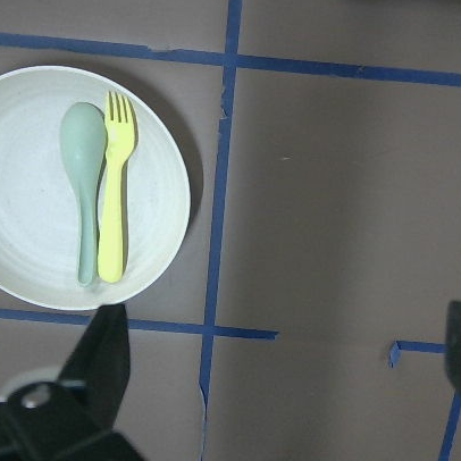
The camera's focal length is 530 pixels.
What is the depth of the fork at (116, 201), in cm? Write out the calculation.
Actual size ≈ 15.4 cm
Opposite edges: (112, 282), (122, 95)
Size in the image = √((122 - 112)² + (282 - 95)²) = 187 px
Distance = focal length × actual size / size in the image = 530 × 15.4 / 187 = 43.6 cm
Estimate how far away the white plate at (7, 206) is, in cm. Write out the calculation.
Actual size ≈ 19.8 cm
Opposite edges: (62, 67), (62, 308)
Size in the image = 308 - 67 = 241 px
Distance = focal length × actual size / size in the image = 530 × 19.8 / 241 = 43.5 cm
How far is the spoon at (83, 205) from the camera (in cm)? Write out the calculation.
Actual size ≈ 15.0 cm
Opposite edges: (83, 102), (83, 285)
Size in the image = 285 - 102 = 183 px
Distance = focal length × actual size / size in the image = 530 × 15.0 / 183 = 43.4 cm
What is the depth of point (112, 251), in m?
0.435
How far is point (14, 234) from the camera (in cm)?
44.4
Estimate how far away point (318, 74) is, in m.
0.409
